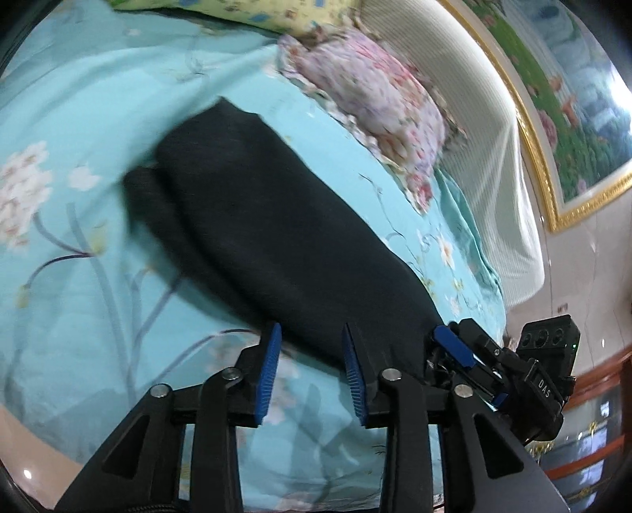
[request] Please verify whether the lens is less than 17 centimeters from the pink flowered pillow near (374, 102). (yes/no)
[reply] No
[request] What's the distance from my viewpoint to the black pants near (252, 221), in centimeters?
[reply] 14.0 centimeters
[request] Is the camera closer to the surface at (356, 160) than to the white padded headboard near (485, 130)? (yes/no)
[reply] Yes
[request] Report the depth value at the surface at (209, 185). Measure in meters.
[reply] 0.120 meters
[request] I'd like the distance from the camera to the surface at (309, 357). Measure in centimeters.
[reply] 16.1 centimeters
